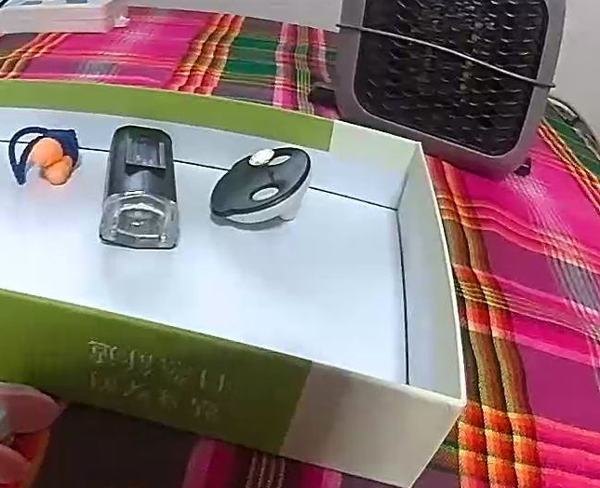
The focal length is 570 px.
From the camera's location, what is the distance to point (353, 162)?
0.25 meters

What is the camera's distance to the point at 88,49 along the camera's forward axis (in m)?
0.40

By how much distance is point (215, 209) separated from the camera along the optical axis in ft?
0.71

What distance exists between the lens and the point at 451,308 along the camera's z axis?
0.15m

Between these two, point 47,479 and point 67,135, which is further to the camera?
point 67,135

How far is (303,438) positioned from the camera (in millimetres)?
134

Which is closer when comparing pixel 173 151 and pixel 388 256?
pixel 388 256

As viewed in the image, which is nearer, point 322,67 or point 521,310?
point 521,310

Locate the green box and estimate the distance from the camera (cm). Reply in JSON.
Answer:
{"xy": [172, 373], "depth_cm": 12.7}

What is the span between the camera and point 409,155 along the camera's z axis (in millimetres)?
246

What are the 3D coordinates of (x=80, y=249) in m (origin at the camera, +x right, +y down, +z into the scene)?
(-0.078, 0.000, 0.195)

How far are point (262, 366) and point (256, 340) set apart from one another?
0.05m

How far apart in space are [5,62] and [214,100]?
21.4 cm

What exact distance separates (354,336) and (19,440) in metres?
0.11

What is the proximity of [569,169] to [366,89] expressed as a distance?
0.622ft

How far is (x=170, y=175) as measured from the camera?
210 mm

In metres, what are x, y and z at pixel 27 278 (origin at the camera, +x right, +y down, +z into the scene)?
(-0.090, 0.009, 0.177)

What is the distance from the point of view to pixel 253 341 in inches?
6.82
